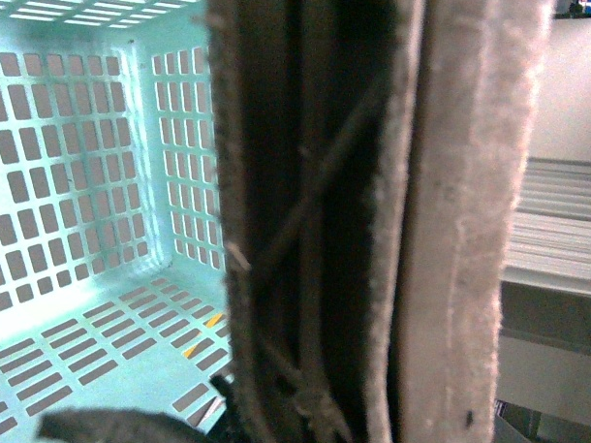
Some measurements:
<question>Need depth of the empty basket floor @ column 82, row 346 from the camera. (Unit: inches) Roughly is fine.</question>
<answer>approx. 11 inches</answer>
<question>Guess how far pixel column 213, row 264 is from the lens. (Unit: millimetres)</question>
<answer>approx. 326 millimetres</answer>
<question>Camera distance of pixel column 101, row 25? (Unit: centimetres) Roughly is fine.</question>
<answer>approx. 26 centimetres</answer>
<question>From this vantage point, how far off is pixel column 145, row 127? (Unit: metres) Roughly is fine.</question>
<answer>approx. 0.31 metres</answer>
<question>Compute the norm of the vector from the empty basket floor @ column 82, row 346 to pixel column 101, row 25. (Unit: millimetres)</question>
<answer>approx. 224 millimetres</answer>
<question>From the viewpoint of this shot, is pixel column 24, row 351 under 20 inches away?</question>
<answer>yes</answer>
